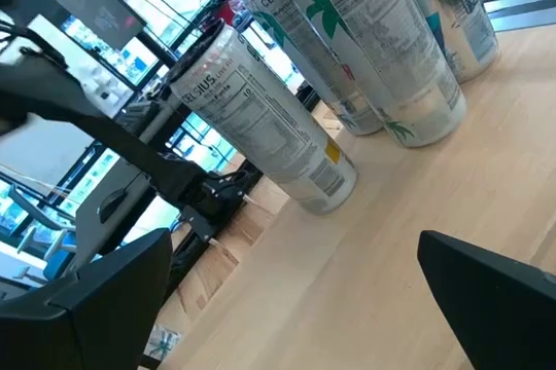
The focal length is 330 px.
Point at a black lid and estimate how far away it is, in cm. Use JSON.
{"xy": [200, 46], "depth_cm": 20.3}
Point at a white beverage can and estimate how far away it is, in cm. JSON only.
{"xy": [374, 31], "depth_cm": 18.7}
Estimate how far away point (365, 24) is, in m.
0.185
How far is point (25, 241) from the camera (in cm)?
287.8
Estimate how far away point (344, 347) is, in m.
0.198
